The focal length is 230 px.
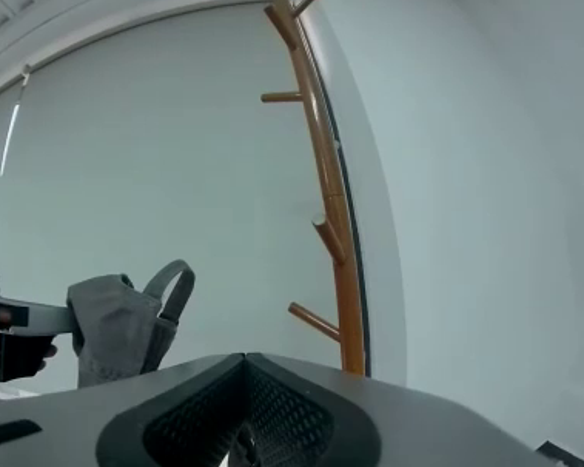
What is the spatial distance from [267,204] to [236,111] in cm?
40.3

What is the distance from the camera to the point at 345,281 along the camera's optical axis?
322mm

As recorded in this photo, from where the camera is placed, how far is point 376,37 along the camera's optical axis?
0.714 m

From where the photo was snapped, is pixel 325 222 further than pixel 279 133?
No

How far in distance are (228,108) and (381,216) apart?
0.699 metres

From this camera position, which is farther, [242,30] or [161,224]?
[242,30]

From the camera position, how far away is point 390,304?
2.191ft

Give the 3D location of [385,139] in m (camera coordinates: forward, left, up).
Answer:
(0.650, -0.280, 0.272)

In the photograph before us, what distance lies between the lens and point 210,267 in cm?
77.5

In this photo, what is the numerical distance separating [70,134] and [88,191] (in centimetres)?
34.8

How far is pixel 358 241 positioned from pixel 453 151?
0.441 metres

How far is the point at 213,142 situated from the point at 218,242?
0.387 metres

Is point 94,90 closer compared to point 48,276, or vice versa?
point 48,276

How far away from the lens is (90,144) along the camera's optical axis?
0.754m

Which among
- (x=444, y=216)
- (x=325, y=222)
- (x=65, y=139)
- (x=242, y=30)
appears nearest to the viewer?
(x=325, y=222)

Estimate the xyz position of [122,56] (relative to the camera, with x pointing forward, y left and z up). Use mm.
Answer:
(814, 817, 913)

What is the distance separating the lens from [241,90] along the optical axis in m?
0.860

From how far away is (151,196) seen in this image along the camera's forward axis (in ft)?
2.530

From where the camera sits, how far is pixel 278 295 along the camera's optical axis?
796 millimetres

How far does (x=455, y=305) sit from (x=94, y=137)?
4.866 feet

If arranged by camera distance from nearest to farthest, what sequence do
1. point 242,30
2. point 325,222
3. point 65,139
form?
point 325,222 → point 65,139 → point 242,30

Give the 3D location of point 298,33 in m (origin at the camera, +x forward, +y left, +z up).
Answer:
(0.374, -0.025, 0.386)

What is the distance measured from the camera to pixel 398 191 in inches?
24.88
